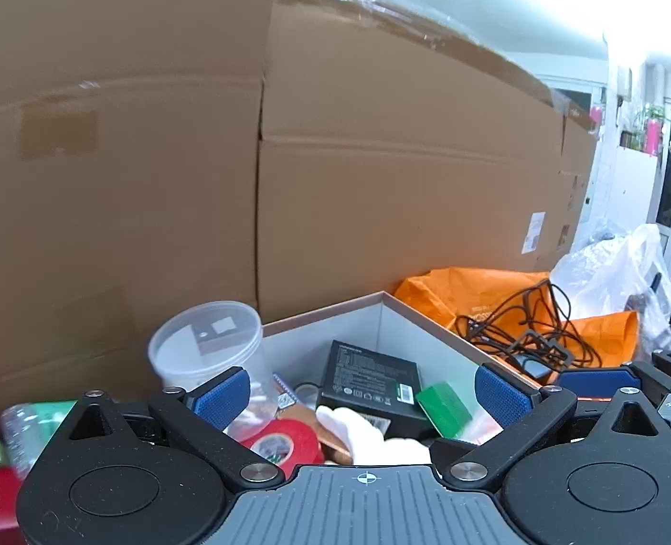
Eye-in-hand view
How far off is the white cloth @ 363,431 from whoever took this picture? Maybe 245 mm.
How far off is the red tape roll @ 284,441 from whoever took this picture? Maybe 251 mm.
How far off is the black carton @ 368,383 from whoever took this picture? Maybe 336 mm.
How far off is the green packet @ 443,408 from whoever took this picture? Maybe 303 mm.
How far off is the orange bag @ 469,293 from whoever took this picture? Maybe 521 mm.
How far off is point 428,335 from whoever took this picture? Maybe 373 mm.
